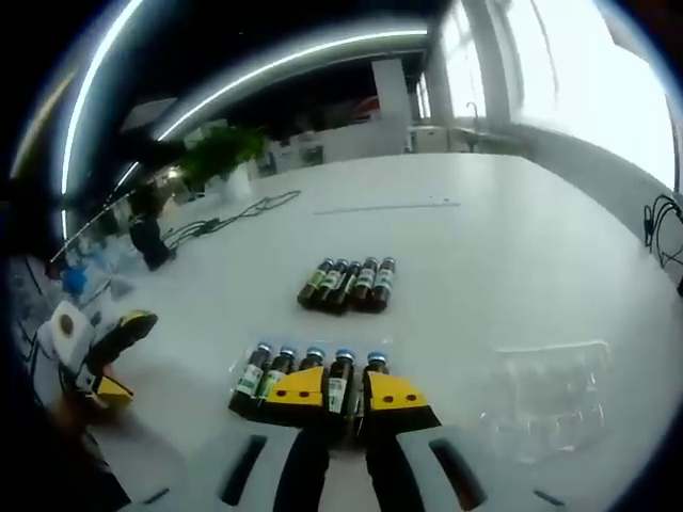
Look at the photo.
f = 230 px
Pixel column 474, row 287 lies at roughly 21.1 centimetres from the camera.
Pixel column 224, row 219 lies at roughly 60.0 centimetres from the camera.
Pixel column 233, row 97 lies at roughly 308.4 centimetres from the camera.
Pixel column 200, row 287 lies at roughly 31.1 centimetres from the camera.
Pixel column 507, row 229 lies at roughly 28.6 centimetres from the camera.
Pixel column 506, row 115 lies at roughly 130.2 centimetres from the camera.
